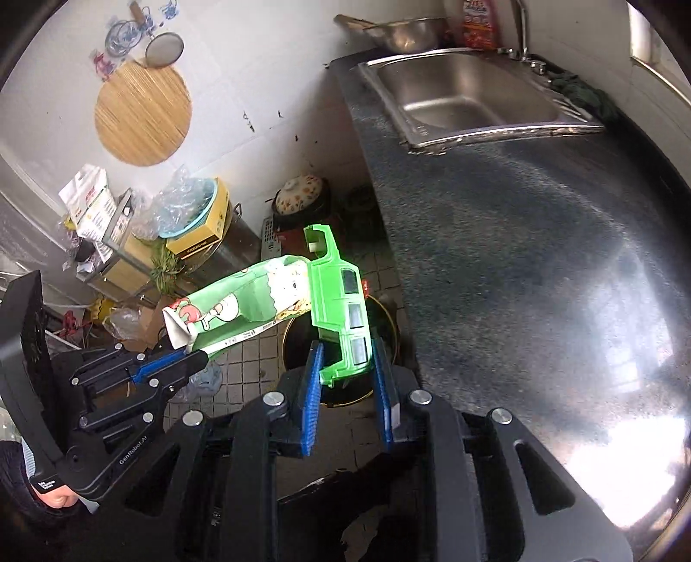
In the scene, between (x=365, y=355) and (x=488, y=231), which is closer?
(x=365, y=355)

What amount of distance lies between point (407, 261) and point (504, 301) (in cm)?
9.8

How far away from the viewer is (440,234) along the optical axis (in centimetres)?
24.6

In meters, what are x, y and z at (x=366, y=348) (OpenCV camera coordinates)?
(0.008, 0.028, 0.111)

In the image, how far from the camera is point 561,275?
0.187 m

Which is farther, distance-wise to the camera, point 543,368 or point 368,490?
point 368,490

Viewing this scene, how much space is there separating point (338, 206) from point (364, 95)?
66.4 cm

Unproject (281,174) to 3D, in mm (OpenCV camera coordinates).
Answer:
(-295, -485, 1087)

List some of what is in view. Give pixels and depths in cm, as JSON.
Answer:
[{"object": "dark bin", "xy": [302, 342], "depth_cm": 60.1}]

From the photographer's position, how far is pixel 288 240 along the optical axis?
107.8cm

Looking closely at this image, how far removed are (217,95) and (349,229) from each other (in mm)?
793

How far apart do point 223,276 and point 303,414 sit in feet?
3.770

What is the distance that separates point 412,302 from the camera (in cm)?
22.5

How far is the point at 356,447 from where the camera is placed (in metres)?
0.827

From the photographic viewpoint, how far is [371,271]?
3.773ft

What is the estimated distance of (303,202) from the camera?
0.984 meters

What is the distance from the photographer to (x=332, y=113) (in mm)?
860

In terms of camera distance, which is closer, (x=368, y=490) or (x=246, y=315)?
(x=246, y=315)
